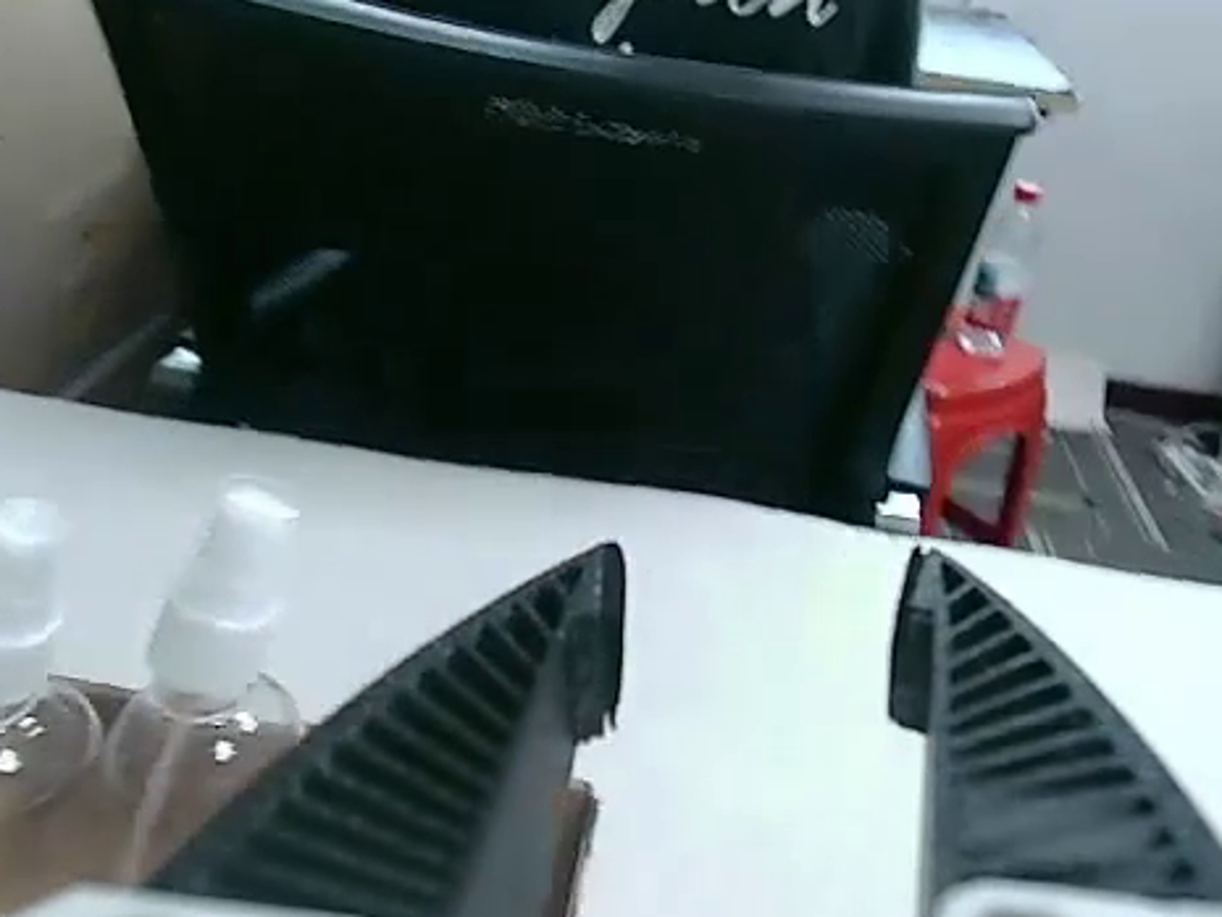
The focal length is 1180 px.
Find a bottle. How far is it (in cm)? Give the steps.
Location: (1007, 256)
Endpoints: (978, 353), (1033, 185)
Size in pixels = sqrt((1033 - 978)^2 + (353 - 185)^2) = 177 px
Actual size: about 20.9 cm
Distance from the camera = focal length * actual size / size in pixels = 1180 * 20.9 / 177 = 139.3 cm
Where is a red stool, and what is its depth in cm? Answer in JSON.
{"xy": [978, 400], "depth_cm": 142.0}
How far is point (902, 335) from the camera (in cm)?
64.1
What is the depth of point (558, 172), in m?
0.561
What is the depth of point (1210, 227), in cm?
208.3
